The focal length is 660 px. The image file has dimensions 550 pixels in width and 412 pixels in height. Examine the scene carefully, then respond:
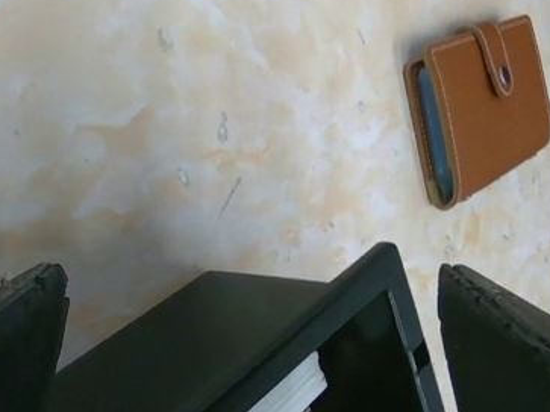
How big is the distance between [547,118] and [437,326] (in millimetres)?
138

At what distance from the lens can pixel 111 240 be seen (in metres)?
0.207

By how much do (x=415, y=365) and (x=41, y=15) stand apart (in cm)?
14.8

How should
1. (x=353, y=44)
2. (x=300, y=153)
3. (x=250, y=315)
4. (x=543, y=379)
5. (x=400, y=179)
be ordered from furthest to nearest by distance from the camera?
(x=400, y=179)
(x=353, y=44)
(x=300, y=153)
(x=250, y=315)
(x=543, y=379)

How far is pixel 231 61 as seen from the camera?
240mm

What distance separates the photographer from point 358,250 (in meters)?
0.289

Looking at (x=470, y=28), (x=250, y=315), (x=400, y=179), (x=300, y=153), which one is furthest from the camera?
(x=470, y=28)

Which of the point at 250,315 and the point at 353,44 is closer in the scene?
the point at 250,315

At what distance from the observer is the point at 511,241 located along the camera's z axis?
38.3 centimetres

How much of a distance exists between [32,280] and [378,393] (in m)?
0.110

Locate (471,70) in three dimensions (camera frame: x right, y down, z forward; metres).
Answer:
(0.095, -0.066, 0.320)

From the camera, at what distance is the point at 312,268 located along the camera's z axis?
0.270 metres

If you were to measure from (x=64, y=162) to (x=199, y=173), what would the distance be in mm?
51

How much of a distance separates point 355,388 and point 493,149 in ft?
0.591

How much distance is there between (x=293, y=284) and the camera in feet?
0.648

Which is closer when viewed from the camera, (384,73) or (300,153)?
(300,153)

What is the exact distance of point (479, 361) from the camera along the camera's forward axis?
123mm

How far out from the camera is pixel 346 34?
0.285 m

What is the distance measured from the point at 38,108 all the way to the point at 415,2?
203 mm

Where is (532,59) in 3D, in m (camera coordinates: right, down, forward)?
(0.141, -0.080, 0.361)

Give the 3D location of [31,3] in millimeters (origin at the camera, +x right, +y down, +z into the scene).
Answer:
(-72, -60, 189)

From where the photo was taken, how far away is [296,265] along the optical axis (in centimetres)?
26.4
